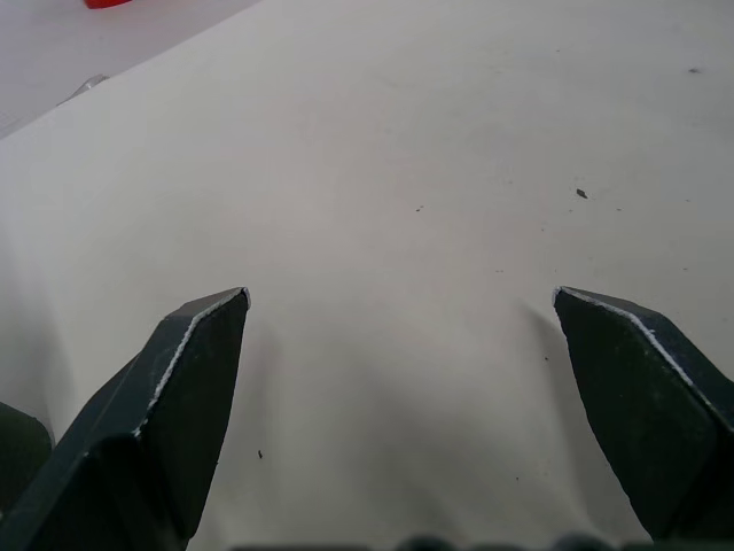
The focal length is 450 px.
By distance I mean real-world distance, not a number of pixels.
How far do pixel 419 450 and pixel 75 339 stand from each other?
0.14 metres

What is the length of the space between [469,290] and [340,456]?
2.33 inches

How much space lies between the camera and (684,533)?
64 mm

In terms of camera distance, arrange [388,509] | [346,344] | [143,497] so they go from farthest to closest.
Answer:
1. [346,344]
2. [388,509]
3. [143,497]

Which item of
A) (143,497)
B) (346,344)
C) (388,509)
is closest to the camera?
(143,497)

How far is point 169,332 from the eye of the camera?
0.233ft

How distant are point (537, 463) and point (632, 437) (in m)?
0.03

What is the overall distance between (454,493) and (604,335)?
0.05 metres

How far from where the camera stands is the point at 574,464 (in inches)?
3.91

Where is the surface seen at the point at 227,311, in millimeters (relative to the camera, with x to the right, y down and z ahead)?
(-27, 7, 88)

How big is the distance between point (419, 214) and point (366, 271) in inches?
1.19

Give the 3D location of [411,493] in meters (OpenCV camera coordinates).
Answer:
(0.010, 0.050, 0.103)

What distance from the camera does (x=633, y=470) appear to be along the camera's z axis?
73 mm

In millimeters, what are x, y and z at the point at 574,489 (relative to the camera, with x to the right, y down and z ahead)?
(44, 46, 96)

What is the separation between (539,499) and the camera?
0.10 meters

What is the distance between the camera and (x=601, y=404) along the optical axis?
0.270 ft

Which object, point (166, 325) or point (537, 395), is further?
point (537, 395)

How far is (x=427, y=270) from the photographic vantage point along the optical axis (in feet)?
0.47

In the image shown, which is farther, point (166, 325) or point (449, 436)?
point (449, 436)

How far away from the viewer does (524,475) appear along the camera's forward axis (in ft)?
0.33

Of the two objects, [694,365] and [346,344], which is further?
[346,344]

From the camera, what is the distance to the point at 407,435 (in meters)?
0.11

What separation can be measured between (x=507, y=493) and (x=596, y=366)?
0.04 meters
